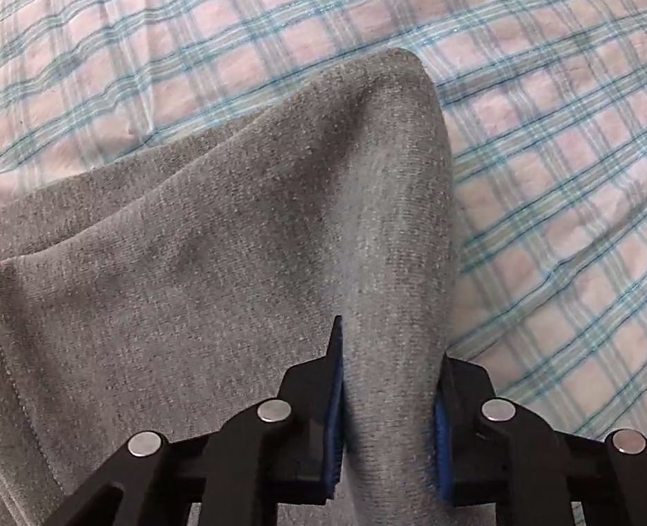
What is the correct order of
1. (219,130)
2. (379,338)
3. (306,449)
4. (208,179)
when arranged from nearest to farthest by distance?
(306,449) → (379,338) → (208,179) → (219,130)

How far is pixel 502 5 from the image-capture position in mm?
183

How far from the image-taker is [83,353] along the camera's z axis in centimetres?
13.7

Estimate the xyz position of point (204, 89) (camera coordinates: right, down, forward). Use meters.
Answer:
(-0.054, -0.074, 0.170)

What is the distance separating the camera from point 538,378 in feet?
0.530

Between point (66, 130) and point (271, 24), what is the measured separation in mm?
108

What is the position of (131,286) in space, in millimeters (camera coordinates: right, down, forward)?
(-67, 9, 138)

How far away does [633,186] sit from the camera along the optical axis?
0.177 m

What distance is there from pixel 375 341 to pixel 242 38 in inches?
5.89

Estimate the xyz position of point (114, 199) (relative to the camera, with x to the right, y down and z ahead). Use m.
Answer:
(-0.084, -0.023, 0.154)

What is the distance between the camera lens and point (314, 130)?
5.14 inches

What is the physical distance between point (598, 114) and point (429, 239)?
0.160m

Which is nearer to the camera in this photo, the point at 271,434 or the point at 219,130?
the point at 271,434

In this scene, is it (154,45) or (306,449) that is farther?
(154,45)

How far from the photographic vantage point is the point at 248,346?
0.464 feet

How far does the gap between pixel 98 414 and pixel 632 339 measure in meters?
0.230

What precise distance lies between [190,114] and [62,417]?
0.134m

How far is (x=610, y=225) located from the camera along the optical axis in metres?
0.174

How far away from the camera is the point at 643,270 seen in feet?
0.556

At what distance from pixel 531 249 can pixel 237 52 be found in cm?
15.9

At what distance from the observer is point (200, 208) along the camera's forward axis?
0.445ft

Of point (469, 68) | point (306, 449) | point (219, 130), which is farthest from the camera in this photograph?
point (469, 68)

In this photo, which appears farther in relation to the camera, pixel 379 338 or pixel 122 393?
pixel 122 393
